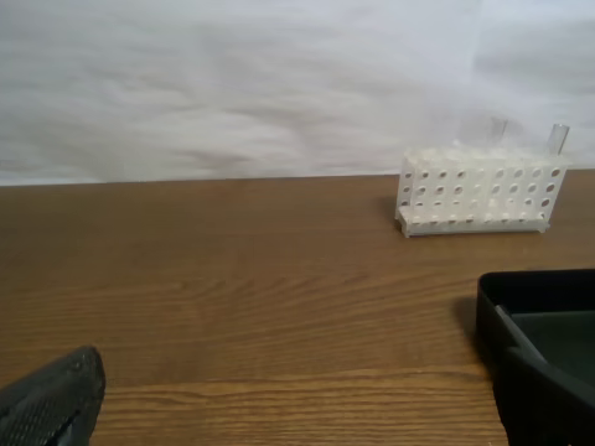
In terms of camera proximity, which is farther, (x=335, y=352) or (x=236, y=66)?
(x=236, y=66)

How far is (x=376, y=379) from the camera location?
30.2 centimetres

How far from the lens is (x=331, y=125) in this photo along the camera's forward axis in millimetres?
605

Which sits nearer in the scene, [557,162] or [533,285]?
[533,285]

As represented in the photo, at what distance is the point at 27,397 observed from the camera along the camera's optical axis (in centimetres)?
7.2

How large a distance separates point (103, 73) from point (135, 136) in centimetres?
9.4

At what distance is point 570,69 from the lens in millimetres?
585

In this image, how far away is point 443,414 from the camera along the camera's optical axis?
0.276 metres

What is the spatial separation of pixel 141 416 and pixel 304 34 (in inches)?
19.07

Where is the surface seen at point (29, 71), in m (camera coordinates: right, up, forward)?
(-0.366, 0.208, 0.544)

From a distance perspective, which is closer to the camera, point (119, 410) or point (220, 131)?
point (119, 410)

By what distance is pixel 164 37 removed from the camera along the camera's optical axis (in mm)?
532

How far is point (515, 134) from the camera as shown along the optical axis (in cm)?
63.0

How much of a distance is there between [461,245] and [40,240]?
500 mm

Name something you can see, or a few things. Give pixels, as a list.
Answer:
- tray (503, 304)

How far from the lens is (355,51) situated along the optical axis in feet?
1.818

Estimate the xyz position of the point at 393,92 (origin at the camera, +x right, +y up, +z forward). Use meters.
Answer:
(0.141, 0.191, 0.585)

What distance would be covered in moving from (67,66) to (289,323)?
47.0 centimetres
